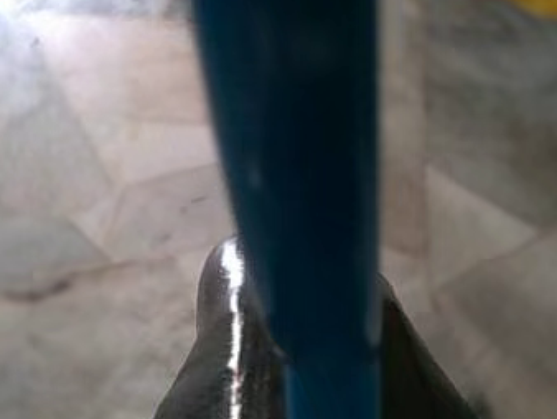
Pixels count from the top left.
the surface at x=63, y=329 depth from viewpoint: 785 millimetres
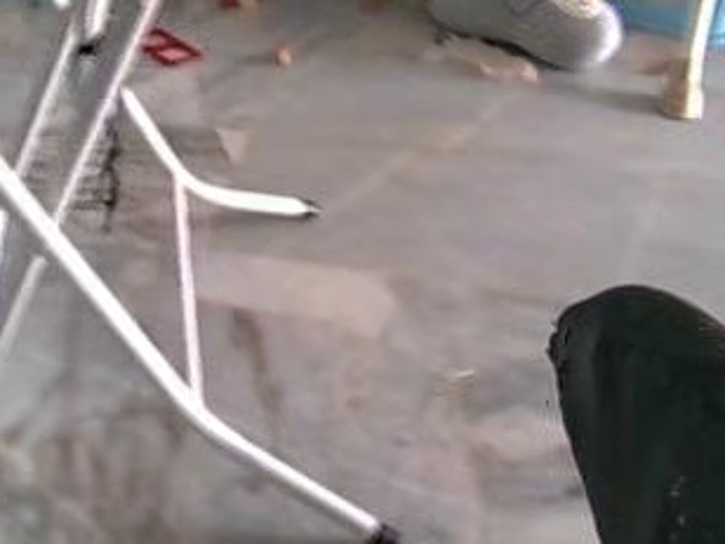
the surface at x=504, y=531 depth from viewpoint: 1005 millimetres
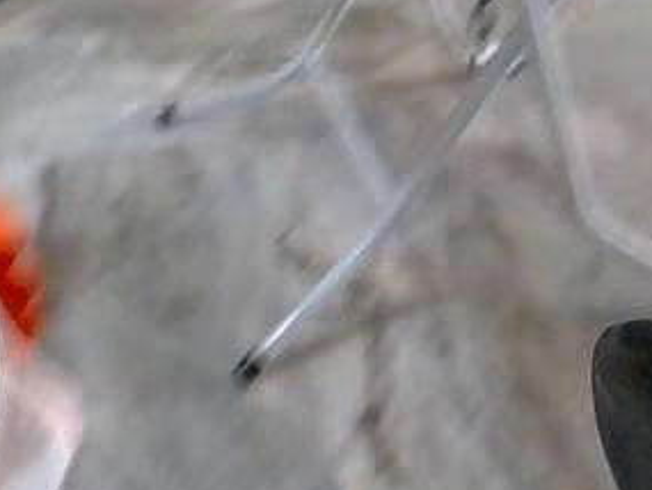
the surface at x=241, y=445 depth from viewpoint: 996 millimetres
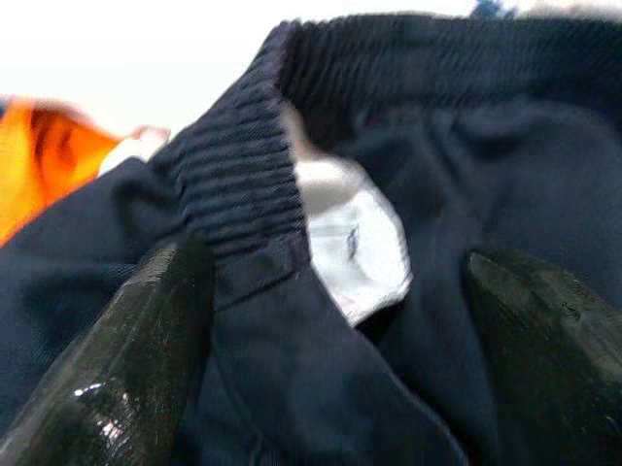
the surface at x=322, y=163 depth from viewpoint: 107 millimetres
